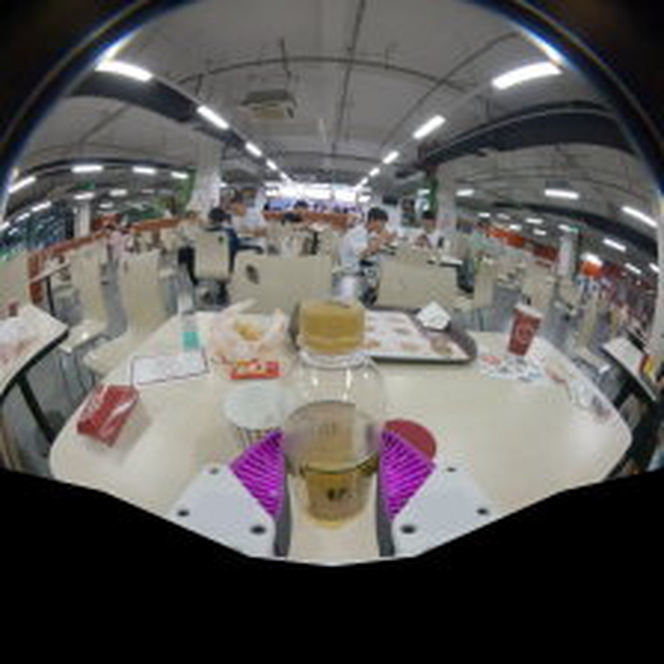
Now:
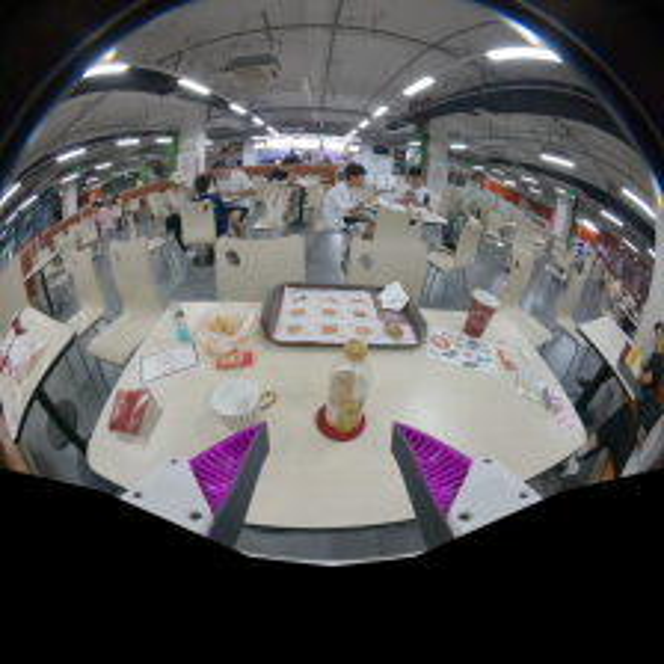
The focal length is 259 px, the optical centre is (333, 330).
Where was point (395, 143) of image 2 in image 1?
[404, 194]
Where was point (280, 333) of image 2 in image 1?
hidden
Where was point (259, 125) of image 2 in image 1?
[272, 170]
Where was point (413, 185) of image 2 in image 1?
[426, 229]
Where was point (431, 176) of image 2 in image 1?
[440, 223]
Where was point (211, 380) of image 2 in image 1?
[224, 390]
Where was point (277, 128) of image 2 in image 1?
[289, 175]
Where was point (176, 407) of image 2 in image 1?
[171, 418]
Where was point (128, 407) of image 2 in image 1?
[106, 407]
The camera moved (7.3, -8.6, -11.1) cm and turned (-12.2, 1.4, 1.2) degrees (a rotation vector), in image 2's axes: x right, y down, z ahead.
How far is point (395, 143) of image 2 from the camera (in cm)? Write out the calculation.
Same point in image 1: (404, 194)
Lens distortion: too large to triangulate
Estimated depth ~ 598.4 cm
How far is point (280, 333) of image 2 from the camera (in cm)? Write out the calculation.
Same point in image 1: hidden, so can't triangulate
Estimated depth ~ 62.9 cm
